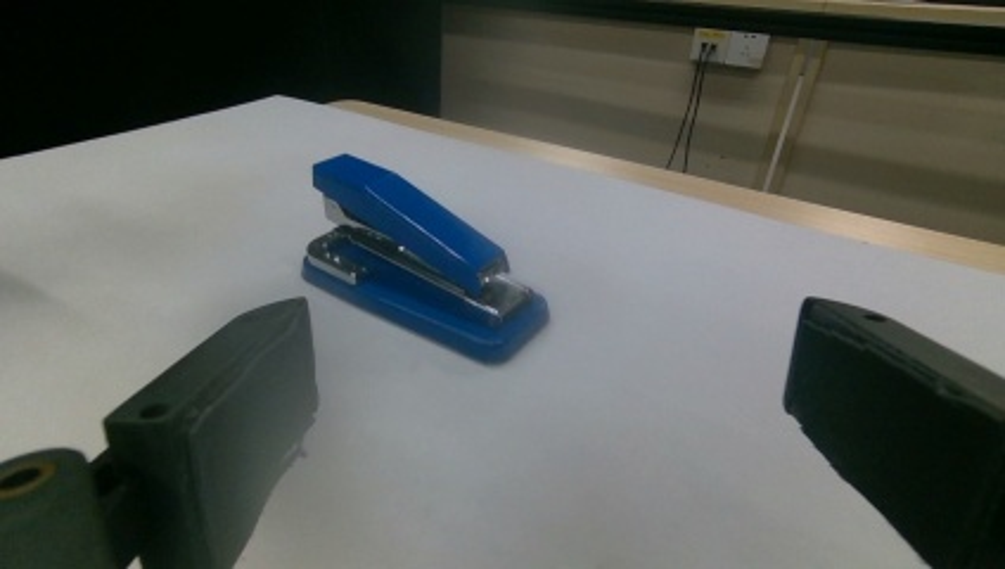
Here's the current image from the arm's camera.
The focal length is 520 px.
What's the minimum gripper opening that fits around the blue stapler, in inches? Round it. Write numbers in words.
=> Two inches.
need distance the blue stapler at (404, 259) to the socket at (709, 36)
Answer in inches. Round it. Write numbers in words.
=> Fifty-one inches.
